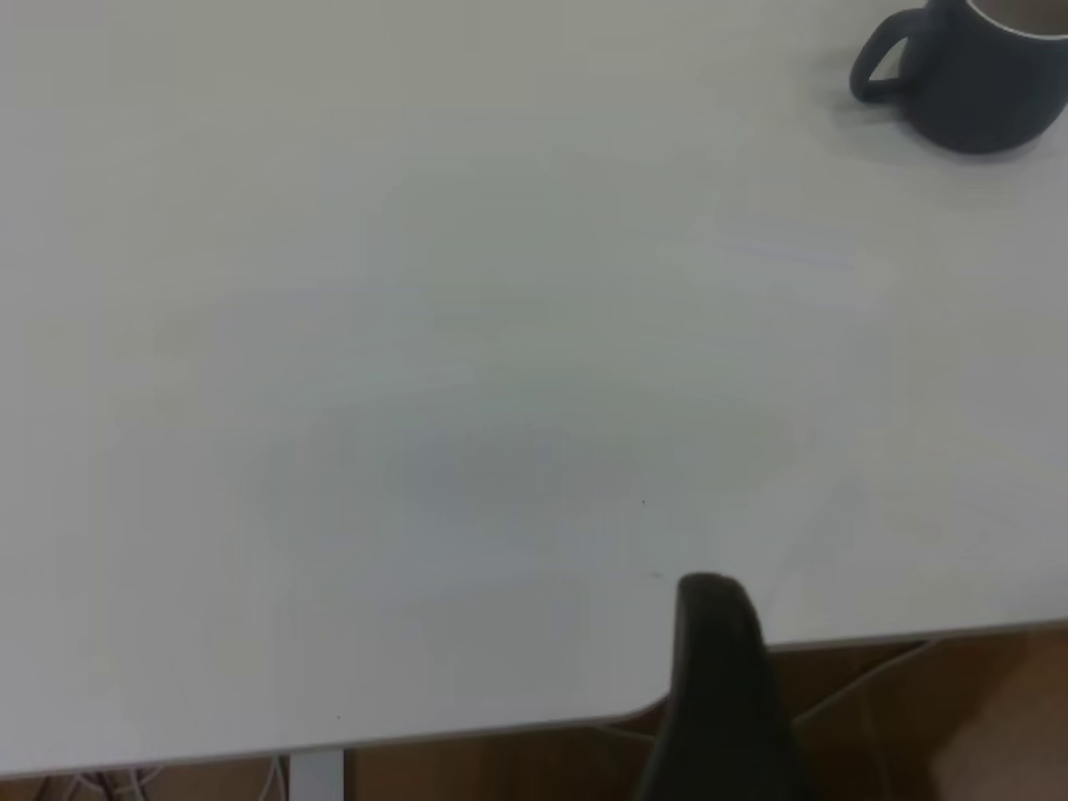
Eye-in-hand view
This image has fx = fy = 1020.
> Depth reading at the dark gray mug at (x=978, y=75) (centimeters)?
It's about 53.0 cm away.
